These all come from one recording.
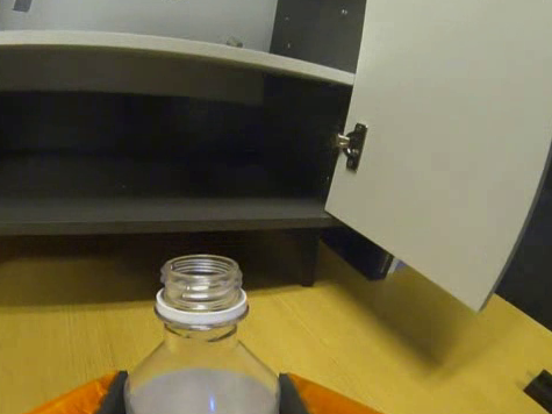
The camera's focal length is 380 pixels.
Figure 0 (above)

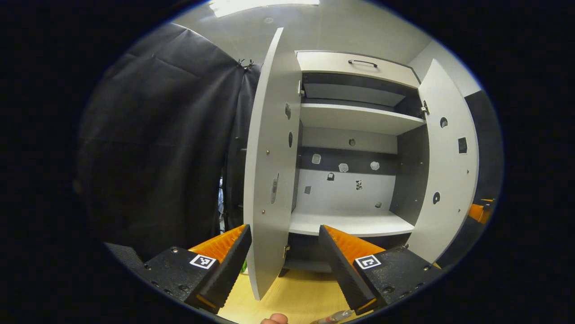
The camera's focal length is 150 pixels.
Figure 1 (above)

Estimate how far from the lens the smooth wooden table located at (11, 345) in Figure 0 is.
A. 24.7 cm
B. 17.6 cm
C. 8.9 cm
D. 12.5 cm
A. 24.7 cm
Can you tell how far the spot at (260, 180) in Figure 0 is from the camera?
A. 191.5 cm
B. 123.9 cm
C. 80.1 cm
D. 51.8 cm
D. 51.8 cm
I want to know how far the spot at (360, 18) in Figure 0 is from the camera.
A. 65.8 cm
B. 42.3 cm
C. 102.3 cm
B. 42.3 cm
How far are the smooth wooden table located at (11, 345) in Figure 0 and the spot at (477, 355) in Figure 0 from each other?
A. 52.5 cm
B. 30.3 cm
A. 52.5 cm
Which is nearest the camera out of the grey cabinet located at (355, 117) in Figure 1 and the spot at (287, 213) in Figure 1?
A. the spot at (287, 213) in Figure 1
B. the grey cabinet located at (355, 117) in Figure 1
A. the spot at (287, 213) in Figure 1
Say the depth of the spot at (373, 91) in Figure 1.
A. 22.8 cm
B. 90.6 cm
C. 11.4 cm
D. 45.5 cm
D. 45.5 cm
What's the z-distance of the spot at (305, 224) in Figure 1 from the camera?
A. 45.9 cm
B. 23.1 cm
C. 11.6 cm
A. 45.9 cm
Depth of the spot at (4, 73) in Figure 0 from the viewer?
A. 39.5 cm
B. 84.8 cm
A. 39.5 cm
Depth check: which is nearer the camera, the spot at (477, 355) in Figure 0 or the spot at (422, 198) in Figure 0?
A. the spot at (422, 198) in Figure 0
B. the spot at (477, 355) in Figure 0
A. the spot at (422, 198) in Figure 0
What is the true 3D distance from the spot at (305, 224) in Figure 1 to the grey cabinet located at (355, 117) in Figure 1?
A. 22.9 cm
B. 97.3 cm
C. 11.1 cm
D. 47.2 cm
D. 47.2 cm
